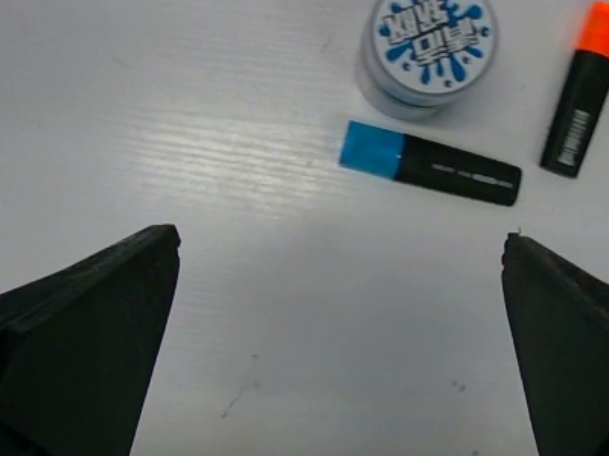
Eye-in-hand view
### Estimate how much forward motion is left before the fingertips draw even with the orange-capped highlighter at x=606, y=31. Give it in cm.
20.6 cm

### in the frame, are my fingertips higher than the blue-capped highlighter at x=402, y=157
no

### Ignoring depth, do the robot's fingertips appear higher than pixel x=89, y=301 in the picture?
yes

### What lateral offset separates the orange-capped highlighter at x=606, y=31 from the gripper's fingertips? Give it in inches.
5.8 in to the right

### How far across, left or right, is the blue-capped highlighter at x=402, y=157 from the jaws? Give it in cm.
2.8 cm to the right

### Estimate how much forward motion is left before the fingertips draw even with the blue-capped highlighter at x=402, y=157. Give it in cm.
13.8 cm

